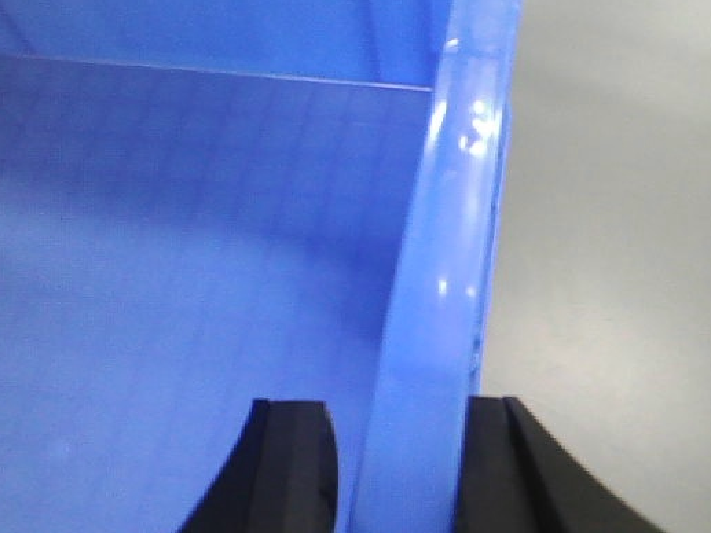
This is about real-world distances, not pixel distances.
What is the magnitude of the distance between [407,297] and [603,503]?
5.5 centimetres

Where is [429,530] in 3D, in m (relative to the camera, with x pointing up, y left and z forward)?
(-0.037, -0.010, 0.096)

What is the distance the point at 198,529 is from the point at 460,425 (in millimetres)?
44

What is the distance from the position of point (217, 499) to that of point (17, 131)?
337 mm

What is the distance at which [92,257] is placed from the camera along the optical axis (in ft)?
1.005

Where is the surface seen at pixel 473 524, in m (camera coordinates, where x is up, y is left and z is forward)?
(-0.032, -0.015, 0.085)

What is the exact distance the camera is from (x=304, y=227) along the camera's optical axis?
0.311 meters

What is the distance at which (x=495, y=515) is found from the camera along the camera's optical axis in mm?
85

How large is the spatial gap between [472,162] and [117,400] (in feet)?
0.669

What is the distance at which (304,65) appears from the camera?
317 millimetres

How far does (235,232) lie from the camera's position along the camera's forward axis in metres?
0.293

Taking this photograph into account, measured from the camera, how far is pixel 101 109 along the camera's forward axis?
1.157 ft

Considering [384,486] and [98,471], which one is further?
[98,471]

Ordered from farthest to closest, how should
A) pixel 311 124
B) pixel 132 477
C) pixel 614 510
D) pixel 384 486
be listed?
1. pixel 311 124
2. pixel 132 477
3. pixel 384 486
4. pixel 614 510

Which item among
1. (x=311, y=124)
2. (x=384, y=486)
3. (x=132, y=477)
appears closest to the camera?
(x=384, y=486)

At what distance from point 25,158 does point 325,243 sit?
0.168 meters

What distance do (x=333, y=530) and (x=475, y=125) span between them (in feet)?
0.302

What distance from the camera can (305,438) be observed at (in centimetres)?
10.1

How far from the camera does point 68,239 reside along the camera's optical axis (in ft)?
1.019

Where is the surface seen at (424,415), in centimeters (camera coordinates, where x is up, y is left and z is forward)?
(-2.5, -1.1, 11.3)

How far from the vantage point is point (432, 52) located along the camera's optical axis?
0.327 metres

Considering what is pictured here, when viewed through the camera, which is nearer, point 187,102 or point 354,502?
point 354,502
